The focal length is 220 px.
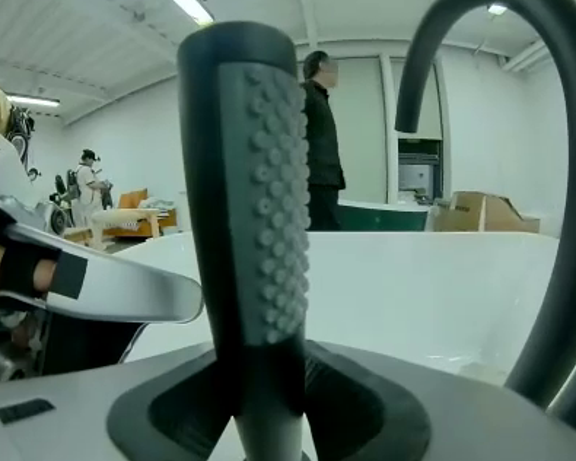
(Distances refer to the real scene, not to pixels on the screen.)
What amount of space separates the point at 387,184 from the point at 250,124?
3.21m

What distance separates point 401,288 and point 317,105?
3.381ft

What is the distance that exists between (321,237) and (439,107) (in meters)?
3.30

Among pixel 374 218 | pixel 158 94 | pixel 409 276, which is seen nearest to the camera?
pixel 409 276

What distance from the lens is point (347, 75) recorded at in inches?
104.89

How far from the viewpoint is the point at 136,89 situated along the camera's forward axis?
2876 mm

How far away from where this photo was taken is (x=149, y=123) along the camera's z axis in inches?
124.80

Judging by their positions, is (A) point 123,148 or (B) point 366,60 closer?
(B) point 366,60

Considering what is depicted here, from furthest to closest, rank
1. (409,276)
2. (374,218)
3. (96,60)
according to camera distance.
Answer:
(96,60) → (374,218) → (409,276)

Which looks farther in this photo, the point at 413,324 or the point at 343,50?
the point at 343,50

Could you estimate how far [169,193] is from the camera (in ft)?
11.12

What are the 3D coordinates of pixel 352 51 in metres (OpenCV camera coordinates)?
(0.930, -2.454, 2.500)

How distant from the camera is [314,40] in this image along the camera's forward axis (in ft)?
7.70

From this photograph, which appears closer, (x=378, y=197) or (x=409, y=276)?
(x=409, y=276)

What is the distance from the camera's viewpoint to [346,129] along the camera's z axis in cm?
284.6

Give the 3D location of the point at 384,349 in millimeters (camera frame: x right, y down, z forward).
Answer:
(353, 428, 715)

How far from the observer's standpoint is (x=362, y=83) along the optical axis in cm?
266.8

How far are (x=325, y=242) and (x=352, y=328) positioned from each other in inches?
12.80

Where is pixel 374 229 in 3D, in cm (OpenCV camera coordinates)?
(65.5, -0.5, 162.7)

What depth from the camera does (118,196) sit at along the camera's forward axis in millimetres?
3558

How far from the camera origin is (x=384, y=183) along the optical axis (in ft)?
9.61

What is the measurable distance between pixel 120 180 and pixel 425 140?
525.3 centimetres

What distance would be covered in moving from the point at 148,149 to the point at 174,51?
1.71 m
